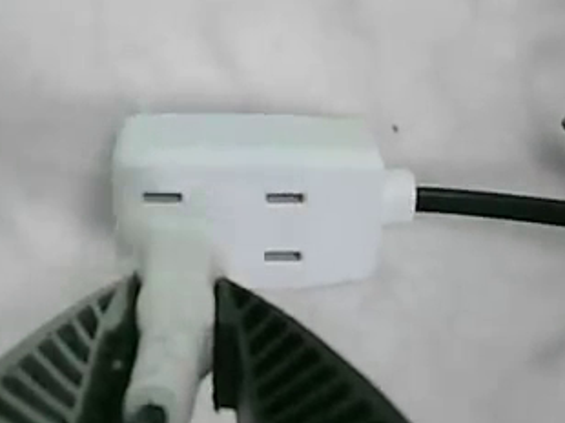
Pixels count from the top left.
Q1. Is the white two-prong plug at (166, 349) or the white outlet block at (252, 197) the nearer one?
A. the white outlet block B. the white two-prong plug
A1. B

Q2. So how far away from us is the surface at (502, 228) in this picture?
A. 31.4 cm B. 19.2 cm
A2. B

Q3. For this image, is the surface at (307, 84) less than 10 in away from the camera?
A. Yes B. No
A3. A

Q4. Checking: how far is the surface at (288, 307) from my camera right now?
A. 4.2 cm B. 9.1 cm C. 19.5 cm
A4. C

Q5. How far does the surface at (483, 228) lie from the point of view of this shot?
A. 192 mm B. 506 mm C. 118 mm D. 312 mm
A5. A

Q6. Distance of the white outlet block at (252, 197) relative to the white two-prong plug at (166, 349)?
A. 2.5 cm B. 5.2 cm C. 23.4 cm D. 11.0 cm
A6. B

